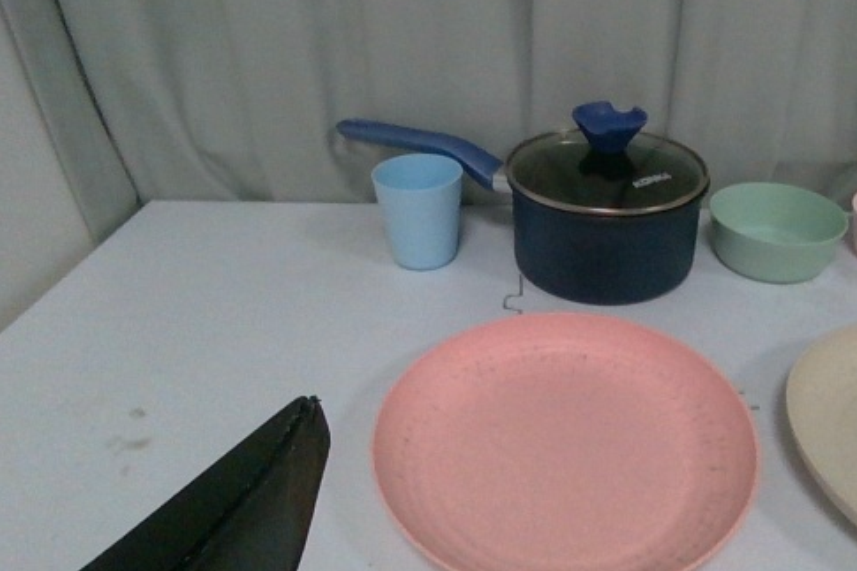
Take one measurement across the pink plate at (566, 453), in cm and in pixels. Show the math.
Real span ≈ 22.4 cm
Edges: (373, 460), (757, 460)
Span in pixels = 757 - 373 = 384 px
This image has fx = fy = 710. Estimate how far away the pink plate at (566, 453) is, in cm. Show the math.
Distance = focal length × real span / span in pixels = 710 × 22.4 / 384 = 41.4 cm
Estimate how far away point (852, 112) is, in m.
0.653
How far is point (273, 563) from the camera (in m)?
0.085
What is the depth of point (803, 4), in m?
0.580
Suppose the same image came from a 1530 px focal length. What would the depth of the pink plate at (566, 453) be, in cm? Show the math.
Distance = focal length × real span / span in pixels = 1530 × 22.4 / 384 = 89.2 cm
